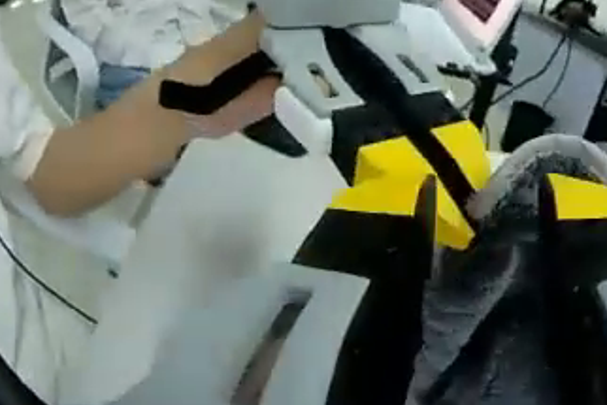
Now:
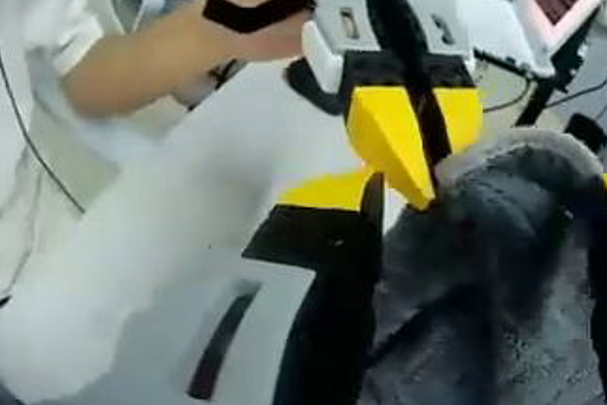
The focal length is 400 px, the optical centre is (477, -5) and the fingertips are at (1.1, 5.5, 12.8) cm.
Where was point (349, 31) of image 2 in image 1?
[325, 89]
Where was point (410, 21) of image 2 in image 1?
[378, 66]
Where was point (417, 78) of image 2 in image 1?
[411, 124]
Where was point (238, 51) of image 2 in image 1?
[203, 130]
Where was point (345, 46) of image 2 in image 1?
[329, 106]
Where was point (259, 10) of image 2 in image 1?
[217, 84]
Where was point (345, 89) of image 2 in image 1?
[344, 150]
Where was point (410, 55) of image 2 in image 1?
[394, 102]
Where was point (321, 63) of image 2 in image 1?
[303, 126]
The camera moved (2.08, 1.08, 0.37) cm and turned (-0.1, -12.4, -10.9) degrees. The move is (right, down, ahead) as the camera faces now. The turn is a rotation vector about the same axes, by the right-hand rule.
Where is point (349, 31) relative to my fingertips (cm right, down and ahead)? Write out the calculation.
Same point in image 1: (325, 89)
Lens distortion: too large to triangulate
Depth ≈ 17.4 cm
Right of the camera ≈ -5.8 cm
Down from the camera ≈ 1.6 cm
From the fingertips = (right, down, depth) - fingertips = (-5.8, 1.6, 17.4) - (1.1, 5.5, 12.8) = (-6.9, -3.9, 4.6) cm
Would closing now pinch that exact spot? no
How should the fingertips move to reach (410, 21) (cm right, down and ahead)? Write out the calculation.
Same point in image 1: (378, 66)
Lens distortion: small
Corrected for the turn = (378, 66) rotated by (0.1, 12.4, 10.9) degrees = (455, 52)
Parallax in x = 455 - 410 = 45 px
Pixels from centre = 455 - 477 = -22 px
Depth = (focal length * move right - pixels from centre * move ahead) / parallax = (400 * 2.08 - (-22) * 0.37) / 45 = (832 - (-8.14)) / 45 = 840.14 / 45 = 18.7 cm
Right of the camera = (x - centre x) * depth / focal length = (410 - 477) * 18.7 / 400 = -3.1 cm
Down from the camera = (y - centre y) * depth / focal length = (21 - (-5)) * 18.7 / 400 = 1.2 cm
From the fingertips = (right, down, depth) - fingertips = (-3.1, 1.2, 18.7) - (1.1, 5.5, 12.8) = (-4.2, -4.3, 5.9) cm
Would closing now pinch that exact spot? no
